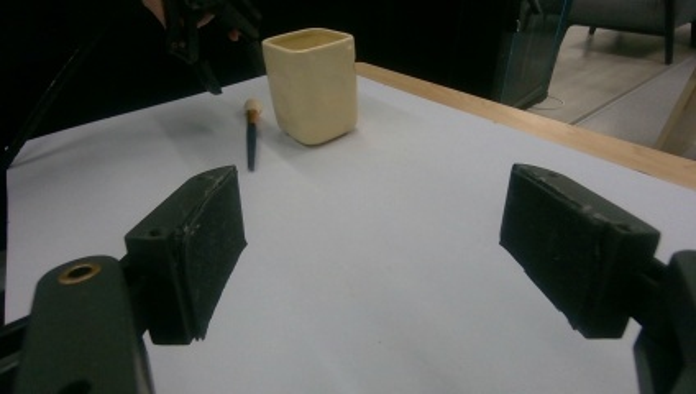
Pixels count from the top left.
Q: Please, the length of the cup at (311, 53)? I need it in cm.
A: 13.7 centimeters.
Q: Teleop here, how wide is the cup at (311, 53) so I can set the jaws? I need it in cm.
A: 9.7 centimeters.
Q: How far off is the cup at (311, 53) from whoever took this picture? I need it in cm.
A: 35.3 centimeters.
